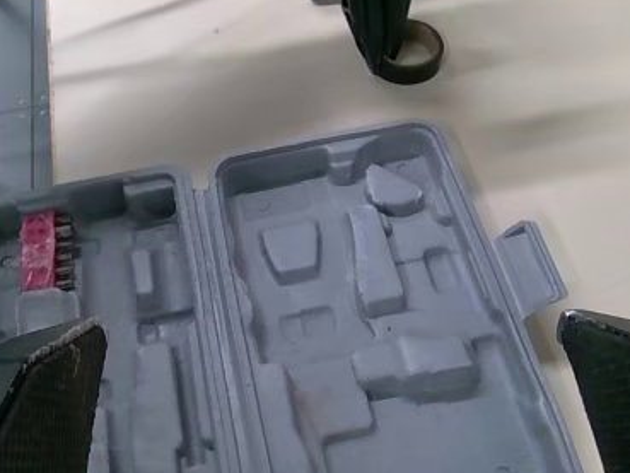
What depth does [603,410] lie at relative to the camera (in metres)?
0.09

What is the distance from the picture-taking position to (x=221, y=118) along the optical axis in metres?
0.38

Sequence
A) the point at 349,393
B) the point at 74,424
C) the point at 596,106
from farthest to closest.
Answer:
the point at 596,106 > the point at 349,393 > the point at 74,424

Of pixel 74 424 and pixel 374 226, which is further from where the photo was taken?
pixel 374 226

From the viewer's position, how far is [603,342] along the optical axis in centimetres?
9.2

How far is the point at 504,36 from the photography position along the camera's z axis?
415 mm

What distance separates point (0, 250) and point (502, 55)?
0.992 feet

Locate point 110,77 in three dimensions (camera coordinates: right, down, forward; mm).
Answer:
(-123, -95, 400)

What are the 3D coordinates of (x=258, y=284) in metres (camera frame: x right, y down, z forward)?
(-0.027, 0.023, 0.313)

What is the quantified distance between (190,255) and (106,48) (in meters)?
0.18

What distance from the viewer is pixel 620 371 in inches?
3.44

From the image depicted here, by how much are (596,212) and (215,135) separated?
0.668 feet

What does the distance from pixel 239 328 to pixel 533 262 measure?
132 mm

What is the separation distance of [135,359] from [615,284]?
22.6 centimetres

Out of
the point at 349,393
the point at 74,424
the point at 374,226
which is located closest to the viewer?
the point at 74,424

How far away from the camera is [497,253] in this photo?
0.31 metres

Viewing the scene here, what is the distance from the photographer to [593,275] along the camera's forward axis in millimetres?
324

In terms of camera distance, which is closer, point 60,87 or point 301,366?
point 301,366

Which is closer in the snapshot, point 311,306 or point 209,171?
point 311,306

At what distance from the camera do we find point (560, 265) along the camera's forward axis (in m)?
0.33

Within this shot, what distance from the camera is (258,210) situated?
336 mm

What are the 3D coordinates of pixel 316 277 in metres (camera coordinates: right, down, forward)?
(0.001, 0.020, 0.314)

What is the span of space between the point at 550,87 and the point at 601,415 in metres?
0.33
